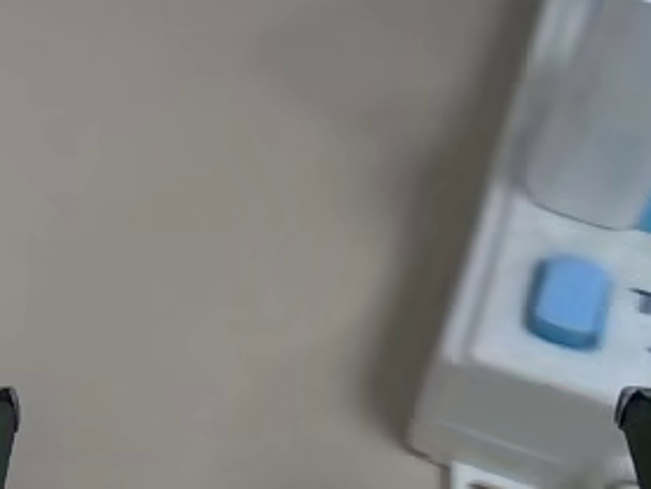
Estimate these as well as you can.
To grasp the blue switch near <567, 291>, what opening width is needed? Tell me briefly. It measures about 1.4 centimetres.
